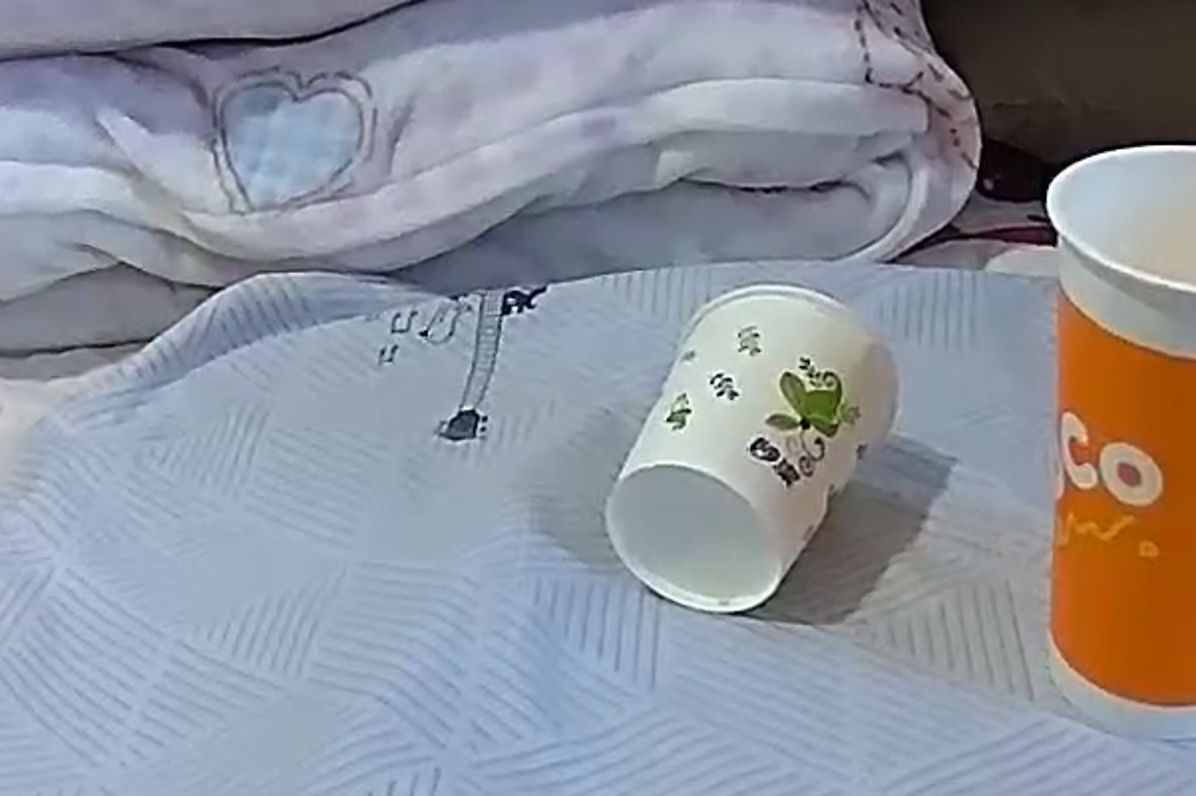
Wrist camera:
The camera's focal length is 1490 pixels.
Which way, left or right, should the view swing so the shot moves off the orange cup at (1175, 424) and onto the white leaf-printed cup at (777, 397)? left
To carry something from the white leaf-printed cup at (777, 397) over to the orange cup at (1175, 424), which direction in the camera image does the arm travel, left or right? right
